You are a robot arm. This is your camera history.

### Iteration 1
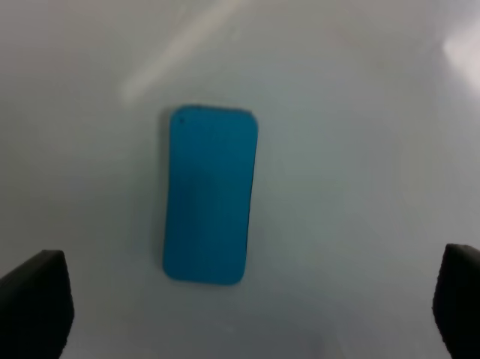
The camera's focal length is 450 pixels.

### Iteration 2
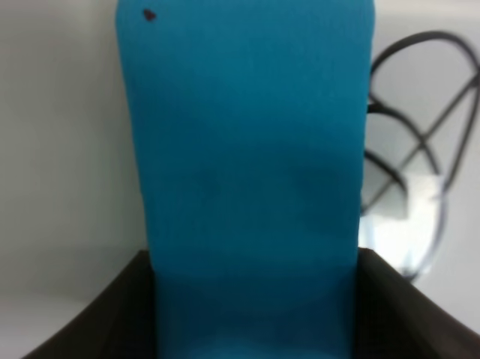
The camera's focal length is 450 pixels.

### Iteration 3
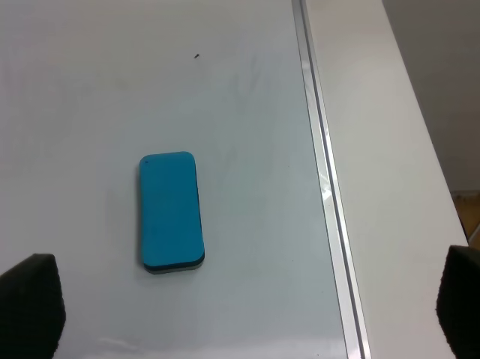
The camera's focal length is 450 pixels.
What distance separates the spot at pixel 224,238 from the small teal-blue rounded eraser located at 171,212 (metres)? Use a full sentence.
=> The estimated distance from the small teal-blue rounded eraser located at 171,212 to the spot at pixel 224,238 is 0.052 m.
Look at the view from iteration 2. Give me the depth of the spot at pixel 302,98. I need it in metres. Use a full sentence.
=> The spot at pixel 302,98 lies at roughly 0.100 m from the camera.
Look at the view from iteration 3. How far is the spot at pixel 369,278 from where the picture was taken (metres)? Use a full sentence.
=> The spot at pixel 369,278 appears at a camera distance of 0.372 m.
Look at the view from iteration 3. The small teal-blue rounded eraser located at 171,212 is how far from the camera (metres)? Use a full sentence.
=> The z-distance from the camera to the small teal-blue rounded eraser located at 171,212 is 0.379 m.
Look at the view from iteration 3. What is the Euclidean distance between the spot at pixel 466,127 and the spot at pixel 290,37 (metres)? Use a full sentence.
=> Taking depth into account, the spot at pixel 466,127 and the spot at pixel 290,37 are 0.462 m apart.
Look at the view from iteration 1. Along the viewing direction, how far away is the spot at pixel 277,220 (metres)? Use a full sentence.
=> The distance between the camera and the spot at pixel 277,220 comes out to 0.274 m.
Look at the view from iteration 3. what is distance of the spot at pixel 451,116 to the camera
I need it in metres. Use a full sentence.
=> The depth of the spot at pixel 451,116 is 0.797 m.
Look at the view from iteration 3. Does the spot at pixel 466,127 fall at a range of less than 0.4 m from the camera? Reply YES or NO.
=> NO
